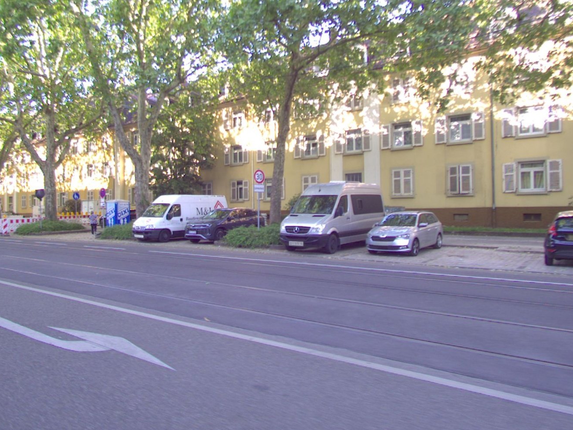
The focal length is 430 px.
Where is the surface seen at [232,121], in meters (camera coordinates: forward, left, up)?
(36.05, 4.58, 7.67)

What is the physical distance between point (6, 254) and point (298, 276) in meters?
12.9

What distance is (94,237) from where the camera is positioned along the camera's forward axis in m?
27.8

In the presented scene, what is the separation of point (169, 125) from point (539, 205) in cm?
2656

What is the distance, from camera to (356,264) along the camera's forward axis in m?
14.3

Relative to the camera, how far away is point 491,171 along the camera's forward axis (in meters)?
25.2

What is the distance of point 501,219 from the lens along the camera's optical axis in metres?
24.9

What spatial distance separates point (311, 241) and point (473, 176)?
14593 millimetres

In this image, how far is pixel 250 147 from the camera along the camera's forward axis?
114 feet

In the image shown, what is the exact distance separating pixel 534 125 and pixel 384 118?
8.25 metres

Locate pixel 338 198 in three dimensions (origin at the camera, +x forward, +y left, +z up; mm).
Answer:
(16275, -1874, 589)

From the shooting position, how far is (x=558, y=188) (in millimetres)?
23451

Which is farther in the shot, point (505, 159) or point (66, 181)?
point (66, 181)

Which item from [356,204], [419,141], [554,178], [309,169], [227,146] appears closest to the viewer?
[356,204]

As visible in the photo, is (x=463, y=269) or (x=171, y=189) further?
(x=171, y=189)

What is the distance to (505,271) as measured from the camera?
39.7ft

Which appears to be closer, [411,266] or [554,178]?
[411,266]

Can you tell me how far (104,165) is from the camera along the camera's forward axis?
45379 millimetres

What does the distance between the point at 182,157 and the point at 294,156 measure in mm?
9258

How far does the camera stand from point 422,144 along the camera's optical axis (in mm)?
27145

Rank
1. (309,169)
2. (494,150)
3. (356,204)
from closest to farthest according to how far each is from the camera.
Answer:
(356,204) → (494,150) → (309,169)

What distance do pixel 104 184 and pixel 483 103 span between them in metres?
36.8

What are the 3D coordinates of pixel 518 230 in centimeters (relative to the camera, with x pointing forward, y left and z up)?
(2237, -1128, -72)
